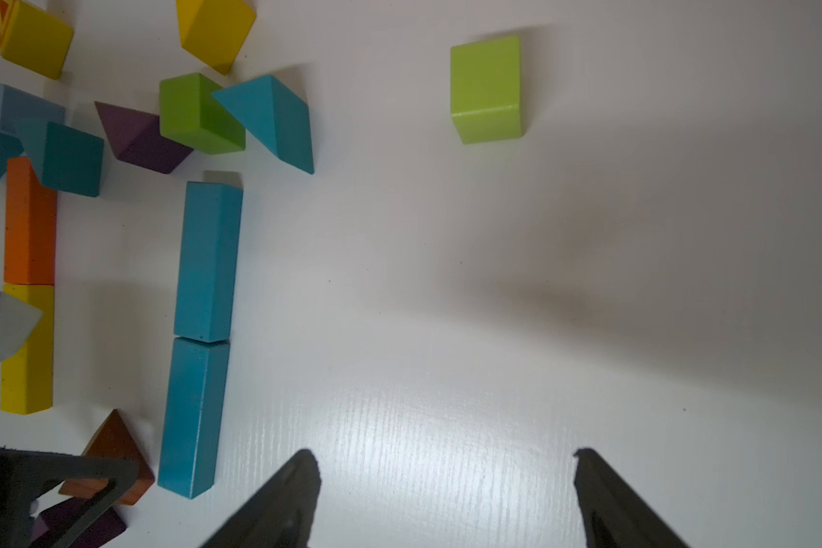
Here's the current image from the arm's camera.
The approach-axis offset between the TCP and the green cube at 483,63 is 10.6 centimetres.
